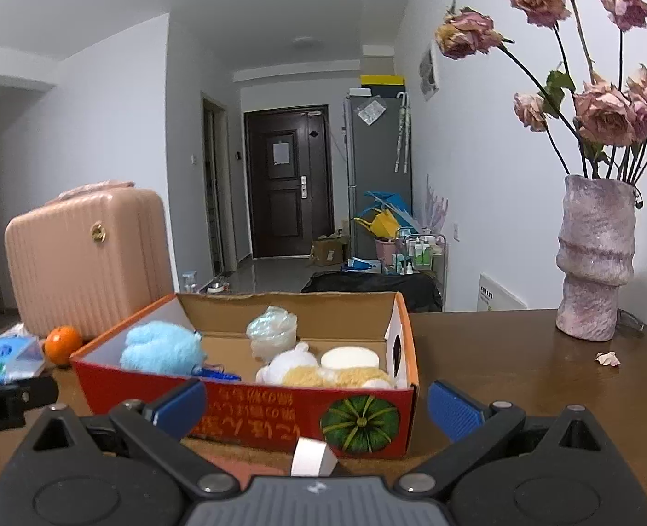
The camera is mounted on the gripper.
(1) The surface at (389, 10) is how far from the camera? (Unit: feet) Format: JSON
Solution: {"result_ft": 7.7}
(2) Is it the case that the surface at (322, 403) is closer to the camera than the vase located at (594, 264)? Format: JSON
Solution: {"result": true}
(3) 0.29 feet — is the white tag located at (313, 458) closer than that to the camera? Format: JSON
Solution: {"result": false}
(4) which of the surface at (135, 147) and the surface at (261, 166) does the camera see from farther away
Format: JSON
Solution: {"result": "surface at (261, 166)"}
(5) In this picture, how far from the camera is the surface at (220, 268)? (Unit: feet) Format: JSON
Solution: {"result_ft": 12.4}
